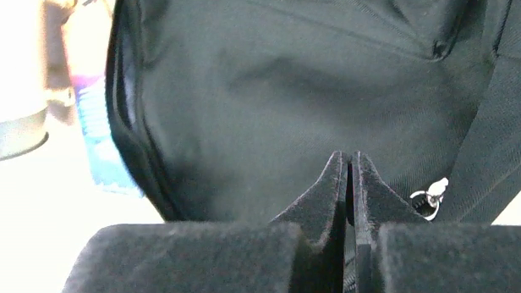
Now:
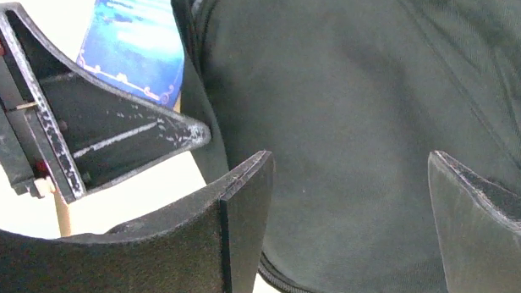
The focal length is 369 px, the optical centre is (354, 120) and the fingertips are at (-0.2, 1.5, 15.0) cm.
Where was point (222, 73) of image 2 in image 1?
[180, 162]
